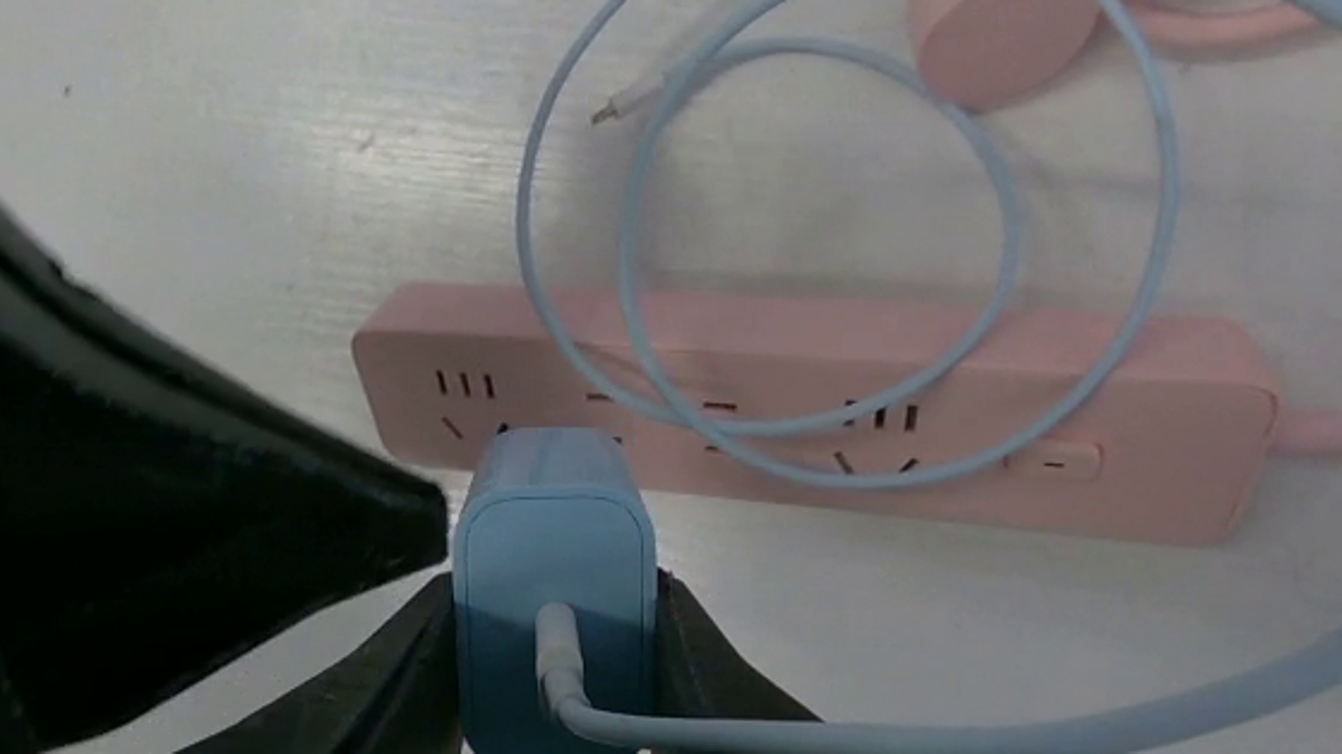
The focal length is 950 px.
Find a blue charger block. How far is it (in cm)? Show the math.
Position in the image: (555, 527)
Opposite edges: (454, 600), (654, 600)
Size in pixels = 654 − 454 = 200 px
Physical size ≈ 2.7 cm
Depth = focal length × physical size ÷ size in pixels = 950 × 2.7 ÷ 200 = 12.8 cm
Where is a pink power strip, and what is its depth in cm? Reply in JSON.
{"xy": [1158, 459], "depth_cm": 19.5}
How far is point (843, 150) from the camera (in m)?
0.231
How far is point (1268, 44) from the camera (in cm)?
20.2
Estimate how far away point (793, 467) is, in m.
0.218
